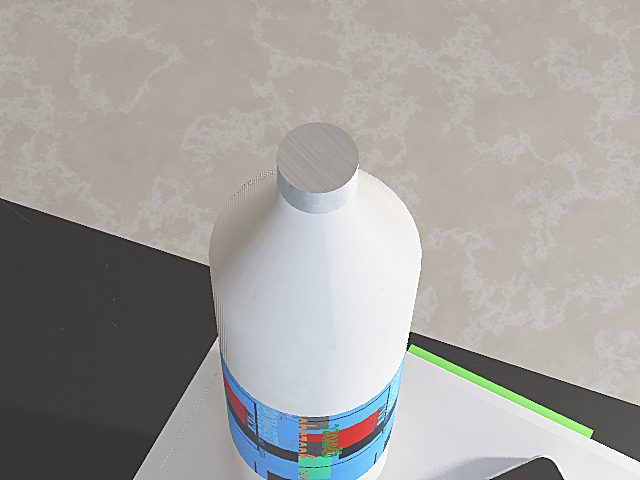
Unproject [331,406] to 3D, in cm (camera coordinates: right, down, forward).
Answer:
(0.5, 7.3, 63.2)

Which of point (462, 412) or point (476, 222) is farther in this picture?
point (476, 222)

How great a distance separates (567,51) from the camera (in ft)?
7.031

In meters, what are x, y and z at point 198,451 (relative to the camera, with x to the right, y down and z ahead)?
(-0.067, 0.117, 0.796)

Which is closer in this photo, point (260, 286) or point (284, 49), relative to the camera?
point (260, 286)

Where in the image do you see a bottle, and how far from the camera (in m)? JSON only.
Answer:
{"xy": [313, 311], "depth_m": 0.561}

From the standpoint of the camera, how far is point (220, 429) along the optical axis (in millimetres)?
802

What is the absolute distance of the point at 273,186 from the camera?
54.8cm

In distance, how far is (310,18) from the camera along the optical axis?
2.163m

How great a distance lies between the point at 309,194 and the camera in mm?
517

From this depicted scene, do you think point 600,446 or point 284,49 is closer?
point 600,446

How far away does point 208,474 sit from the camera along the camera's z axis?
2.591 ft

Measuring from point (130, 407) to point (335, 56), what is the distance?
41.88 inches

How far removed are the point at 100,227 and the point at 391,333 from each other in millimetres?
1447

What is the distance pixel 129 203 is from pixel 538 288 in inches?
22.89

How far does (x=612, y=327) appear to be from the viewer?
1.942 metres

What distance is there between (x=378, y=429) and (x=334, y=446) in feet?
0.094

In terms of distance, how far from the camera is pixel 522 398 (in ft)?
2.957
